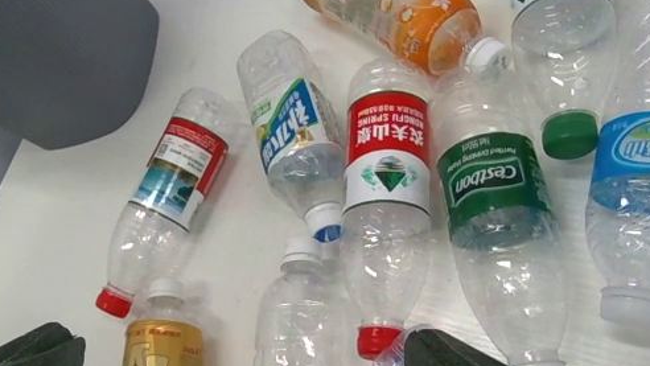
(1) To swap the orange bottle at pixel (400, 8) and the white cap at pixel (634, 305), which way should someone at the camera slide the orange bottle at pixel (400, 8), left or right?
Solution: right
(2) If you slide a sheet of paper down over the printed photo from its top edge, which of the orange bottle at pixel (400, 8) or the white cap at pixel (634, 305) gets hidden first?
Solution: the orange bottle
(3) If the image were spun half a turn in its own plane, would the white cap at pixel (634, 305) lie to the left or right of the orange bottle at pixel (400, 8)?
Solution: left
